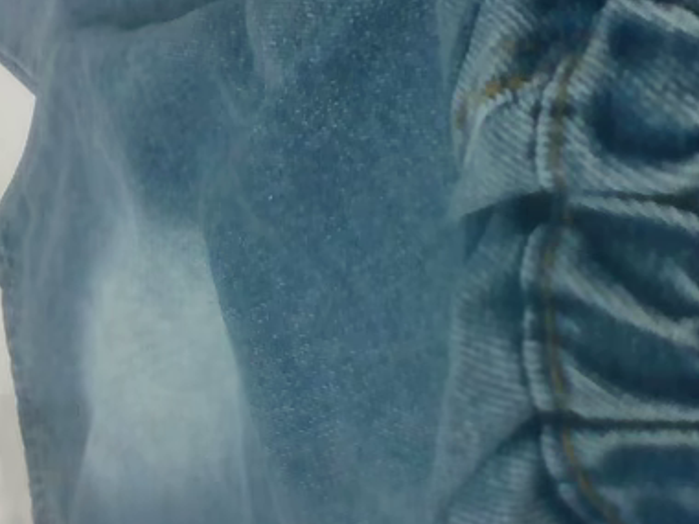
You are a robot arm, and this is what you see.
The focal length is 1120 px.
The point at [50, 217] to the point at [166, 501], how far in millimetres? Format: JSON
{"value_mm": 146}

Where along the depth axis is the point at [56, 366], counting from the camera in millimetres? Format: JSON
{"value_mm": 527}

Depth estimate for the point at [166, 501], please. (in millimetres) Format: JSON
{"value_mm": 430}

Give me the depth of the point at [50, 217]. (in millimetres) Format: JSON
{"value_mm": 503}

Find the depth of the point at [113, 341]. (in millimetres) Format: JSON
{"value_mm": 458}

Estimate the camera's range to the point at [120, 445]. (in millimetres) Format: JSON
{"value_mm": 464}

